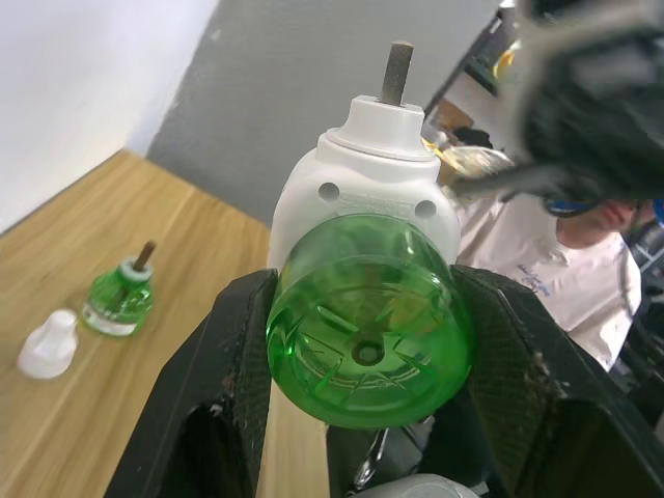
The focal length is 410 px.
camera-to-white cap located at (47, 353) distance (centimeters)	23.4
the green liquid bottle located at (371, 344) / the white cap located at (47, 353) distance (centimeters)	23.4
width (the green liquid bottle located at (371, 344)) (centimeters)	3.9
